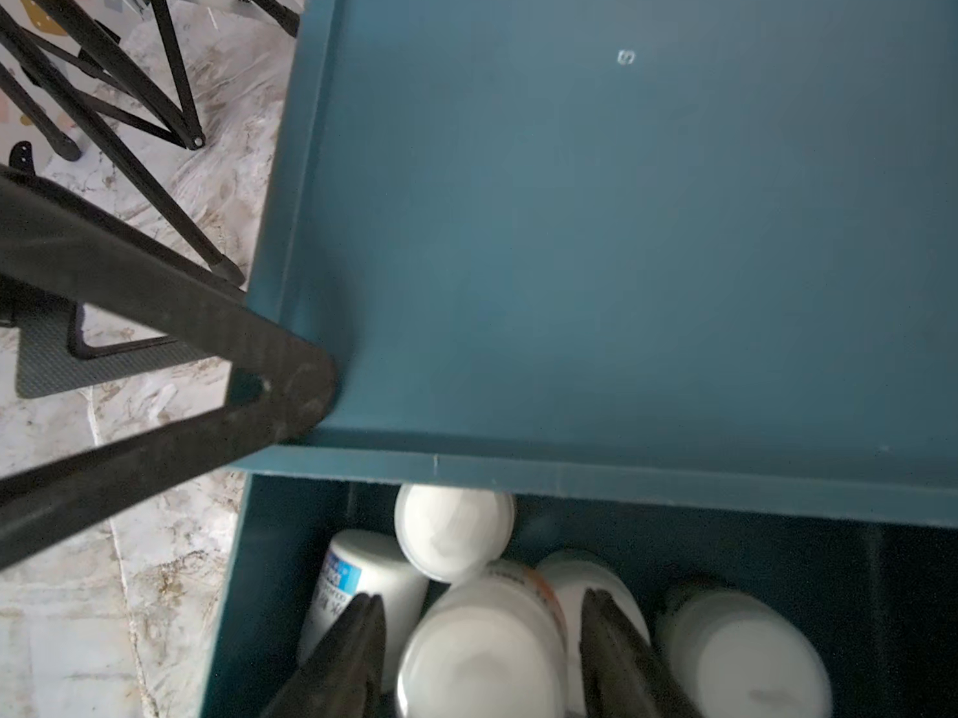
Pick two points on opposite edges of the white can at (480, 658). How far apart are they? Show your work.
True size ≈ 3.2 cm
Opposite edges: (402, 658), (565, 658)
Size in pixels = 565 - 402 = 163 px
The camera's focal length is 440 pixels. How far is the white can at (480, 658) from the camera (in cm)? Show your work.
Depth = focal length * true size / size in pixels = 440 * 3.2 / 163 = 8.6 cm
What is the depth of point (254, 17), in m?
0.449
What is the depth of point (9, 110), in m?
0.449
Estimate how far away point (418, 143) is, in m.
0.113
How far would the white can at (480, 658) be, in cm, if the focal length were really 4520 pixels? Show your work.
Depth = focal length * true size / size in pixels = 4520 * 3.2 / 163 = 88.7 cm
